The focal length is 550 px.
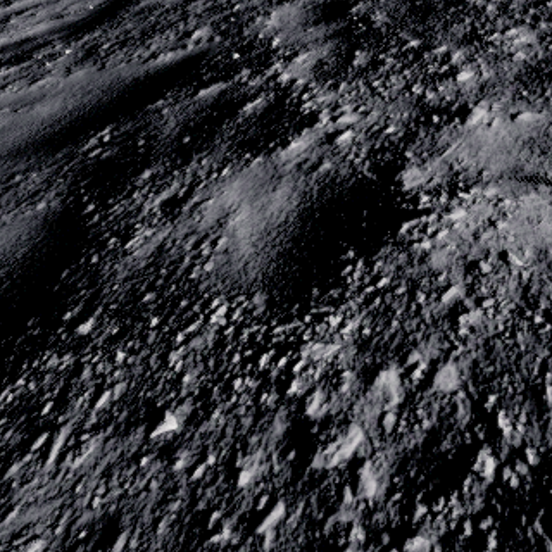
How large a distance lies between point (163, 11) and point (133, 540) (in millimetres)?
4558

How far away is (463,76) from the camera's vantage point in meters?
2.32

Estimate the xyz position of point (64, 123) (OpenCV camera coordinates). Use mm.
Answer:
(-1209, -888, 3140)

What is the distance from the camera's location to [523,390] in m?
1.23

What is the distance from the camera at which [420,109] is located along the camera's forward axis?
2.21 metres

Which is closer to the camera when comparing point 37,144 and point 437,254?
point 437,254

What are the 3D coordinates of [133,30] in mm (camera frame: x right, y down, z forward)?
(-1191, -2057, 4395)

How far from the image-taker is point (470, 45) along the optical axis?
2539 millimetres

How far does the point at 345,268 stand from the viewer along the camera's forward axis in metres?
1.65

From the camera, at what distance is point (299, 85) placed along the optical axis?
2.72 metres

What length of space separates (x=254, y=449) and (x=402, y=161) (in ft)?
3.76

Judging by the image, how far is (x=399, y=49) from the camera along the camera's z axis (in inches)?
108

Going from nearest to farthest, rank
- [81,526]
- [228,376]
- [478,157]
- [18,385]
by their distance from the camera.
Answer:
[81,526] → [228,376] → [18,385] → [478,157]

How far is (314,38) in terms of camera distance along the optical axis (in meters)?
3.16

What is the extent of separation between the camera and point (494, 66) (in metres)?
2.32

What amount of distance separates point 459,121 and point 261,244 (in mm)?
939

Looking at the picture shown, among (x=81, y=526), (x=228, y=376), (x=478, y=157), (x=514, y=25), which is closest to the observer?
(x=81, y=526)

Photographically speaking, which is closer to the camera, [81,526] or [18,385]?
[81,526]

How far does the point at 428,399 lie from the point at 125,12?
5033 millimetres

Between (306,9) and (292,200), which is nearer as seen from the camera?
(292,200)

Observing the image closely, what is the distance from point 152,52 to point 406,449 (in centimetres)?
338

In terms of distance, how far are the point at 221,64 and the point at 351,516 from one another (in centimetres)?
275

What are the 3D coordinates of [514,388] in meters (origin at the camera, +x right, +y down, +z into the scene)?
(0.52, 0.24, 1.24)
